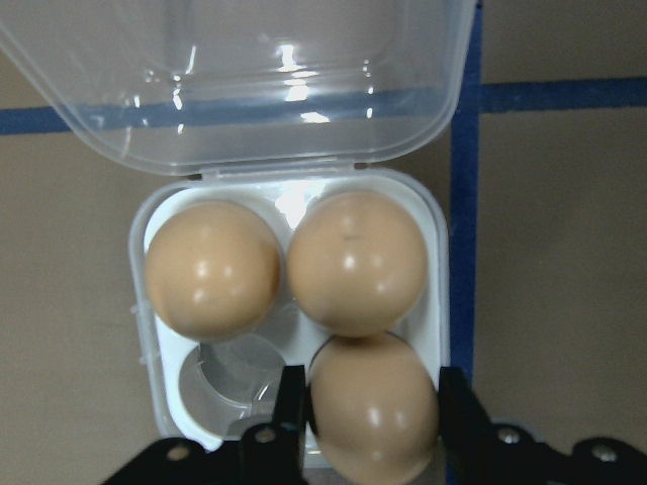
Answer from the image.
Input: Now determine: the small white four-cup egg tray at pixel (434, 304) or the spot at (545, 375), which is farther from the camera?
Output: the spot at (545, 375)
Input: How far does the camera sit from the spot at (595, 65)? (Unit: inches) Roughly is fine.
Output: 6 in
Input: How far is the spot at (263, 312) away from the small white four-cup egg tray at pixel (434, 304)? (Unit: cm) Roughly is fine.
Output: 6 cm
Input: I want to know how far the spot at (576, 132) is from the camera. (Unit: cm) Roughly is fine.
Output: 17 cm
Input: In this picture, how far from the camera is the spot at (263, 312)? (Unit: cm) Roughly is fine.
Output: 14 cm
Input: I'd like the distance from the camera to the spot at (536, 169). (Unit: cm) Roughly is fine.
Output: 17 cm
